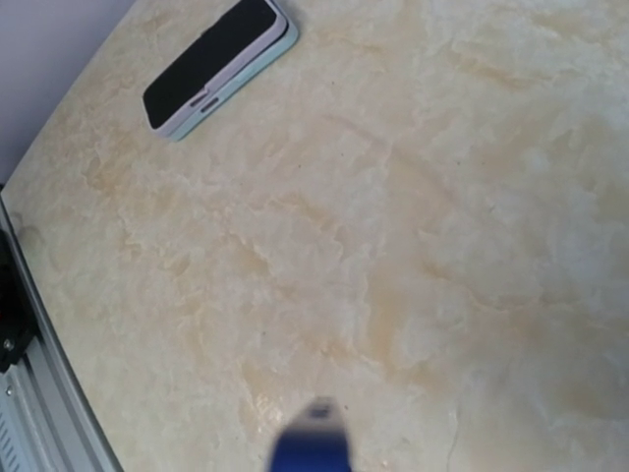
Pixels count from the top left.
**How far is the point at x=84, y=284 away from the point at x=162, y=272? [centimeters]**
Roughly 10.7 cm.

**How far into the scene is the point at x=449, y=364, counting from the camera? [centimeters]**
Roughly 25.2 cm.

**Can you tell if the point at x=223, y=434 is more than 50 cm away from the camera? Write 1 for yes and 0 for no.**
0

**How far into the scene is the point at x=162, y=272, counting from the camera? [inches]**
Roughly 15.3 in.

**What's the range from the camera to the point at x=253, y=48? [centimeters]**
Roughly 39.3 cm.

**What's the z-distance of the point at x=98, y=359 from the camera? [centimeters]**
Roughly 39.3 cm.

